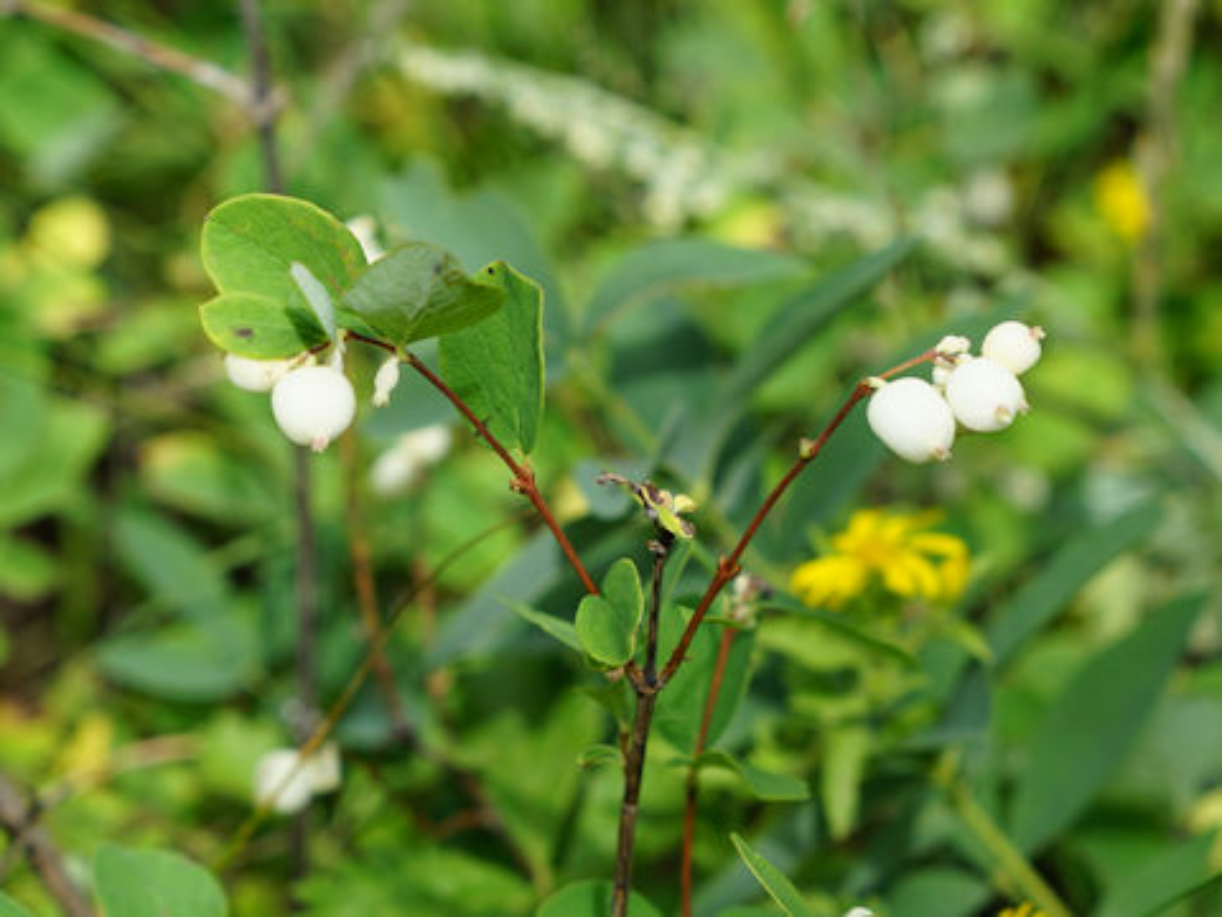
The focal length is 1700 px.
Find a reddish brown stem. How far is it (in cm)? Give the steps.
Position in the image: (767, 508)
Opposite edges: (658, 681), (930, 350)
Size in the image = √((930 − 658)² + (681 − 350)²) = 428 px
True size ≈ 5.5 cm
Depth = focal length × true size / size in the image = 1700 × 5.5 / 428 = 21.8 cm
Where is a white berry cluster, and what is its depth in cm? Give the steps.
Position in the image: (309, 393)
Opposite edges: (230, 380), (388, 401)
Size in the image = √((388 − 230)² + (401 − 380)²) = 159 px
True size ≈ 2.0 cm
Depth = focal length × true size / size in the image = 1700 × 2.0 / 159 = 21.4 cm
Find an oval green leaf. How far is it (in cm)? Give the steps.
Position in the image: (502, 360)
Opposite edges: (502, 263), (502, 441)
Size in the image = 441 − 263 = 178 px
True size ≈ 2.4 cm
Depth = focal length × true size / size in the image = 1700 × 2.4 / 178 = 22.9 cm
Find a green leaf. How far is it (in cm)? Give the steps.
Position in the image: (1095, 722)
Opposite edges: (1017, 841), (1187, 597)
Size in the image = √((1187 − 1017)² + (841 − 597)²) = 297 px
True size ≈ 5.4 cm
Depth = focal length × true size / size in the image = 1700 × 5.4 / 297 = 30.9 cm
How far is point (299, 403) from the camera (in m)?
0.213
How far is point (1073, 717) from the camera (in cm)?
31.4
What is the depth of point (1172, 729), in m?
0.343
